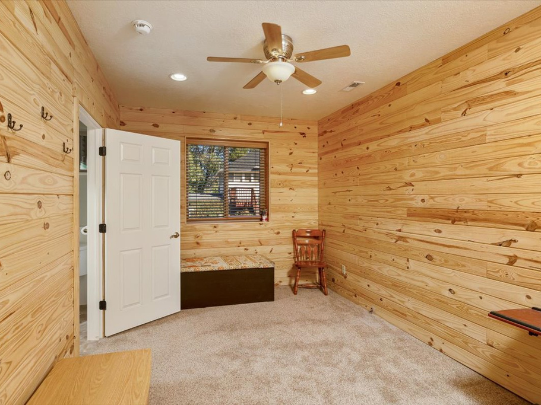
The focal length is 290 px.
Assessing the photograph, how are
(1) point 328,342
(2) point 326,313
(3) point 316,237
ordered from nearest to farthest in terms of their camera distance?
(1) point 328,342, (2) point 326,313, (3) point 316,237

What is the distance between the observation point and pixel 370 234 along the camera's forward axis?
11.4 ft

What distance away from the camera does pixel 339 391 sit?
2048mm

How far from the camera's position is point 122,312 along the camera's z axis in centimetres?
292

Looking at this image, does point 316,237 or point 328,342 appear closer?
point 328,342

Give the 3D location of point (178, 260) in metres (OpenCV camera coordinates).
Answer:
(-1.10, 0.69, 3.44)

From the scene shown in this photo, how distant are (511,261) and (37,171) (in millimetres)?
2966

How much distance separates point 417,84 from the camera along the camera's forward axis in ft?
9.35

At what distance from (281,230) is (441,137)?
2593mm

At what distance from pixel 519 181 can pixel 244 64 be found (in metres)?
2.33

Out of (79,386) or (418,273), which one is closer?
(79,386)

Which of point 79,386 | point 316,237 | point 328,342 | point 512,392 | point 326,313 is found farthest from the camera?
point 316,237

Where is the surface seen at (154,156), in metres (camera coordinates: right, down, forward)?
(-1.29, -0.51, 3.21)

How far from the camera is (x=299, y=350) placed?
260 cm

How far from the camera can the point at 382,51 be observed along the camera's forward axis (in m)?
2.51

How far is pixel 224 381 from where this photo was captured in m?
2.14

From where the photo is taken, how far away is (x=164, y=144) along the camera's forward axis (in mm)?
3296

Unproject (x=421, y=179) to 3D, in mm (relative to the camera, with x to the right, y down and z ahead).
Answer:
(1416, -217, 2776)

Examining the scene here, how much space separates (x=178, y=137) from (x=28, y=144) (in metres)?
2.84

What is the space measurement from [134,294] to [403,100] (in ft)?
11.3

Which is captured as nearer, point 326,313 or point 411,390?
point 411,390

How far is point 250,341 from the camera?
2.75 meters

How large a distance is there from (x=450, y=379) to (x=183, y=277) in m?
2.77
